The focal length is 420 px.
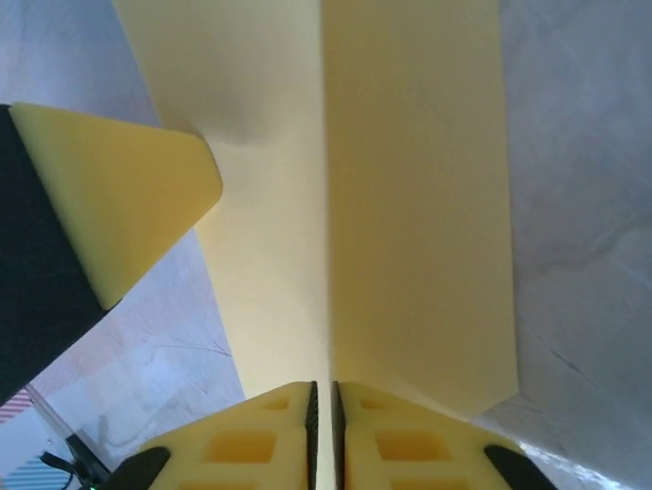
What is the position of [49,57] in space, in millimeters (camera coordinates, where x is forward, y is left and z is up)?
(160, 109, 74)

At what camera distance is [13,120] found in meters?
0.063

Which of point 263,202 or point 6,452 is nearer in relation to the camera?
point 263,202

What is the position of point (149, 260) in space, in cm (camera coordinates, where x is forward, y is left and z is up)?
(8.0, 3.4, -0.3)

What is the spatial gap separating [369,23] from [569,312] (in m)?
0.062

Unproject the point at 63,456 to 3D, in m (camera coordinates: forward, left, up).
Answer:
(0.519, 0.335, -0.271)

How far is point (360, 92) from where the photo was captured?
0.264 ft

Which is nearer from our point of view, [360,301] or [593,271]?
[593,271]

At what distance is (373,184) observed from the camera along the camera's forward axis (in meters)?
0.086

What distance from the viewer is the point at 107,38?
5.08 inches

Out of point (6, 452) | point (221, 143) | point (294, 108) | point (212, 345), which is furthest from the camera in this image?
point (6, 452)

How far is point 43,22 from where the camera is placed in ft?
0.498

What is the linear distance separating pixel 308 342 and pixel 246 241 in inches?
1.35

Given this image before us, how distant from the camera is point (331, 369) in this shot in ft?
0.384

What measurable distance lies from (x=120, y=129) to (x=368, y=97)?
0.048 metres

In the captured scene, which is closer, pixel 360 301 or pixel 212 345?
pixel 360 301

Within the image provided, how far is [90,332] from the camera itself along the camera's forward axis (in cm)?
27.0

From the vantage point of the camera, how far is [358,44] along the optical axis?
7.7 centimetres

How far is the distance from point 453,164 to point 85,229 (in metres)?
0.065

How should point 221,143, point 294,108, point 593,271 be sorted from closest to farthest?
1. point 593,271
2. point 294,108
3. point 221,143

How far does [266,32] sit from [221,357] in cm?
11.8

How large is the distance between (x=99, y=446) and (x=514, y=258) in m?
0.468

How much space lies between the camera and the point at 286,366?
0.133 meters
